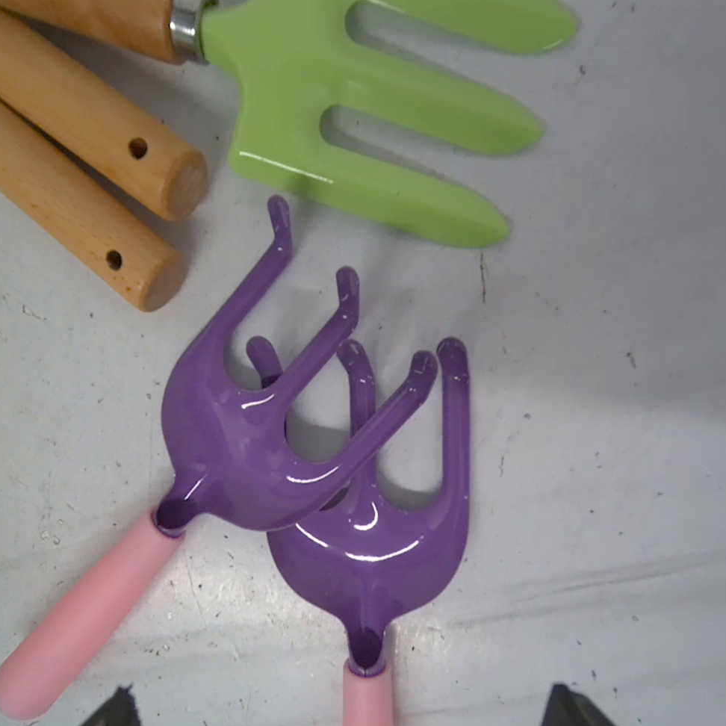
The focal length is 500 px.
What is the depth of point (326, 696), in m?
0.197
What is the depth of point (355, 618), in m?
0.174
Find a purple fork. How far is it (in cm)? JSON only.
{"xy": [244, 480], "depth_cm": 17.0}
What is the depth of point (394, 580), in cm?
17.1
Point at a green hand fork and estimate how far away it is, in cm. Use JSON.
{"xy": [289, 54], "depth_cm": 14.8}
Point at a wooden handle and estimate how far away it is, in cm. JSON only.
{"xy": [10, 153], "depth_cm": 15.8}
